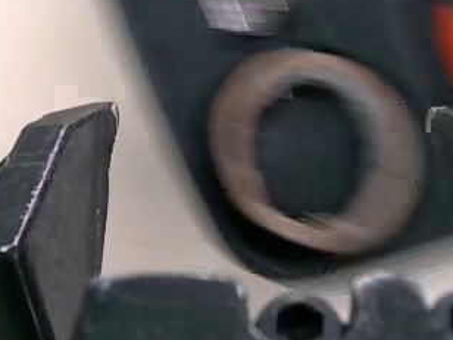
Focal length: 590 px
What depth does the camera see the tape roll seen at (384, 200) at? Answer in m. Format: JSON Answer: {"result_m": 0.153}
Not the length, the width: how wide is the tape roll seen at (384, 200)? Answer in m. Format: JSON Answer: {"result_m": 0.059}
